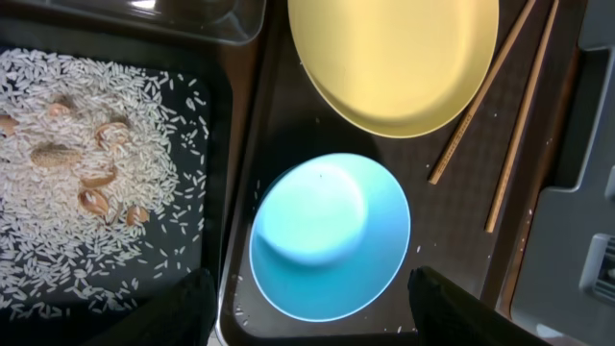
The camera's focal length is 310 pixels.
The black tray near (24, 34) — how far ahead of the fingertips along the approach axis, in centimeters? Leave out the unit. 11.6
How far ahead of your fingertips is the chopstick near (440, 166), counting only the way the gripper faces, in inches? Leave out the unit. 7.6
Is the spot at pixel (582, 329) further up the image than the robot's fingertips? no
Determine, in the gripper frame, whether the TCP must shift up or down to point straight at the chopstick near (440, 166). down
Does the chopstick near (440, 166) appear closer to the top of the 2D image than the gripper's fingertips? yes
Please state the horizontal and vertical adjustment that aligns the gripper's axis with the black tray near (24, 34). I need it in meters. 0.157 left and 0.066 up
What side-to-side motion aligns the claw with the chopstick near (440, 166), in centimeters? 12.2 right
